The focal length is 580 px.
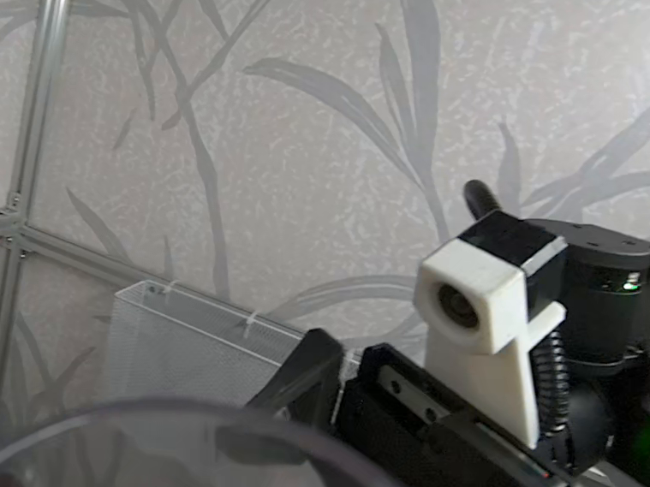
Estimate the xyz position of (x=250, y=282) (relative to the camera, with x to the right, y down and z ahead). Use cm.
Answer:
(-11.2, 5.0, 82.9)

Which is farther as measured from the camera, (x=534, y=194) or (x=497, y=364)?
(x=534, y=194)

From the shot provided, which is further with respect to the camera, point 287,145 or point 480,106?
point 287,145

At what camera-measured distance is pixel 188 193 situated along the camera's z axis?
829 millimetres

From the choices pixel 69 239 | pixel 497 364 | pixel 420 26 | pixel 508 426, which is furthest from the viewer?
pixel 69 239

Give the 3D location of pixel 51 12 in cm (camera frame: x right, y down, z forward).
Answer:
(-42.4, -34.0, 80.7)

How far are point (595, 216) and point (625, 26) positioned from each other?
194 mm

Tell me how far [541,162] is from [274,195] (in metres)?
0.316

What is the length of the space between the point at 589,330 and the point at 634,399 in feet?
0.196

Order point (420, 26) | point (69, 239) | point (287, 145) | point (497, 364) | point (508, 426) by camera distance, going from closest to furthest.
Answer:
point (497, 364) → point (508, 426) → point (420, 26) → point (287, 145) → point (69, 239)

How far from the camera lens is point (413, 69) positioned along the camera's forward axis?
751 millimetres

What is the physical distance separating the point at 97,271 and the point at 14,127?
0.842 ft

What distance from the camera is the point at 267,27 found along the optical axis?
775 millimetres

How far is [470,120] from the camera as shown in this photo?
748mm

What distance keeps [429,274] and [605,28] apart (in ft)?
1.900

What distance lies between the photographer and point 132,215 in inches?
33.50

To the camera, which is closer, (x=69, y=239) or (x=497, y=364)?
(x=497, y=364)

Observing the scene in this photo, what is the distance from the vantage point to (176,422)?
87 mm

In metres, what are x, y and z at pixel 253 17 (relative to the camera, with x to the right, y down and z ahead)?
(-0.100, -0.292, 0.776)

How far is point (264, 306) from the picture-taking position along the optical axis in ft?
2.721

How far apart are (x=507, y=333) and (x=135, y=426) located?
0.585ft

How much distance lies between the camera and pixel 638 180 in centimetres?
72.8

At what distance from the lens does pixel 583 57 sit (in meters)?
0.719
